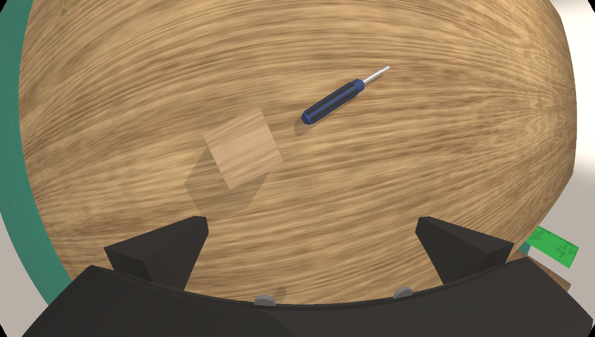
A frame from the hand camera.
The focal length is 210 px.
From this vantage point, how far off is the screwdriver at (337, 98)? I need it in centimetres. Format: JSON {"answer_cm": 16.1}
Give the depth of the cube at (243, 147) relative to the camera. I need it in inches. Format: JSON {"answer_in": 5.2}
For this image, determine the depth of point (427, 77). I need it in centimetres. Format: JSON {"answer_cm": 17.9}
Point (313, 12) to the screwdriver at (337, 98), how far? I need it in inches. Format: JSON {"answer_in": 3.4}
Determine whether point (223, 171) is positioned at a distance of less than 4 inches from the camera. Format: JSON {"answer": false}
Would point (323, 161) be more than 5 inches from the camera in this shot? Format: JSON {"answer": true}
